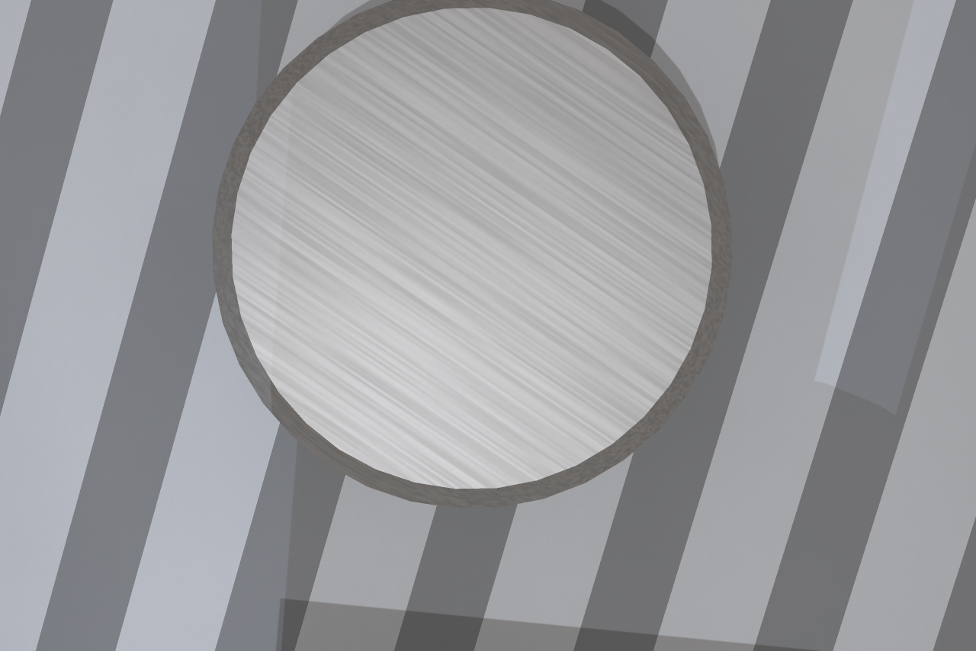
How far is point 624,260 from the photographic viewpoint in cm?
19.8

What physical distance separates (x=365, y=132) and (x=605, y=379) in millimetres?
55

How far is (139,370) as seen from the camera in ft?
0.768

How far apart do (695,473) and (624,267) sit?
55mm

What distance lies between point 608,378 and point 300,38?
0.088 metres

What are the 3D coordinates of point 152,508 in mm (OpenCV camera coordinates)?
(-64, 35, 236)

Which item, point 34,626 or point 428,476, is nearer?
point 428,476

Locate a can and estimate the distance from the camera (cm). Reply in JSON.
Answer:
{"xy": [472, 249], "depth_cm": 19.8}

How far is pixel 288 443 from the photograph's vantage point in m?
0.235

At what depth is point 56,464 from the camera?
0.235m

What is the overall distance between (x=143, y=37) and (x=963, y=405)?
16.9 cm

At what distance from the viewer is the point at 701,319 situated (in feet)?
0.650

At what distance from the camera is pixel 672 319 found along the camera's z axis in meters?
0.198

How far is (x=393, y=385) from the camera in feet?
0.653

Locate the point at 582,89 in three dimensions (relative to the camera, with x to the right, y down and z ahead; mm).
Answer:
(15, -37, 196)

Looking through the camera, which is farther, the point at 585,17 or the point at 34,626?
the point at 34,626

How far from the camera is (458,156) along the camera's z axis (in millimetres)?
197
